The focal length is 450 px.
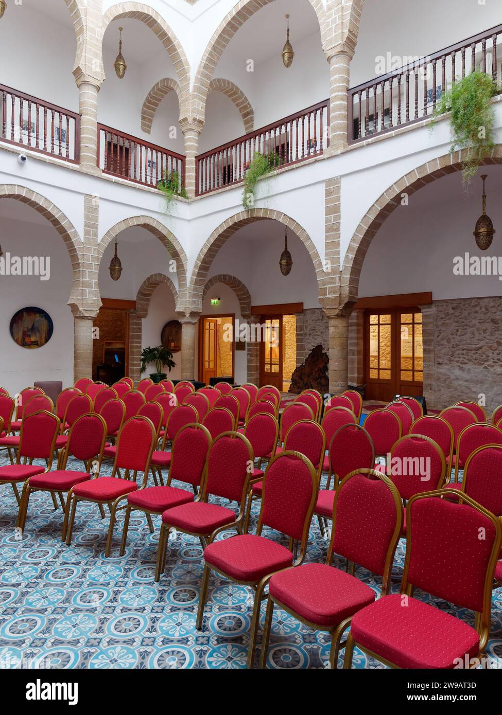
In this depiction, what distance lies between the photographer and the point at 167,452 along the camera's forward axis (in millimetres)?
4141

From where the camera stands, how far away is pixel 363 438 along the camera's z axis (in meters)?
3.27

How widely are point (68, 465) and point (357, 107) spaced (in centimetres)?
907

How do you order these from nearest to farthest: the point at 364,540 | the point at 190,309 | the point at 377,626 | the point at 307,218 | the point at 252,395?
1. the point at 377,626
2. the point at 364,540
3. the point at 252,395
4. the point at 307,218
5. the point at 190,309

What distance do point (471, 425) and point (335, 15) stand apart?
719cm

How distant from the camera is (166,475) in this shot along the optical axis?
498 cm

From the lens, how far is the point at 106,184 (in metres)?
8.66

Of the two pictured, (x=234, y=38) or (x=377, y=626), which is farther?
(x=234, y=38)

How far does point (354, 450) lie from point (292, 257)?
930 cm

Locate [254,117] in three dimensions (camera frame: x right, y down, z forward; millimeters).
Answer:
(81, -6312, 11844)

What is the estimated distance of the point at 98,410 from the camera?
17.6 feet

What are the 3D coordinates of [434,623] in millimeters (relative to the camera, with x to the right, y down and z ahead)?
(684, 995, 1687)

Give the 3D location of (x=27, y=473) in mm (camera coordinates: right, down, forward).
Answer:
(-1759, 914, 3555)

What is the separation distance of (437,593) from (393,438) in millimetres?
2383

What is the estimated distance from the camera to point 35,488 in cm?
333

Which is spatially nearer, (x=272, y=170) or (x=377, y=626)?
(x=377, y=626)

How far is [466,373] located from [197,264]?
5931 mm

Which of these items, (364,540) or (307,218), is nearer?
(364,540)

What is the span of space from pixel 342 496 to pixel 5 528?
2.76m

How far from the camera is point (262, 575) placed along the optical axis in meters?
2.10

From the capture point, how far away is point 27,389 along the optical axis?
5.96 metres

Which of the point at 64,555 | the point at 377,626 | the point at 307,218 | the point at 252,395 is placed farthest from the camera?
the point at 307,218

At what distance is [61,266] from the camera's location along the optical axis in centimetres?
1086
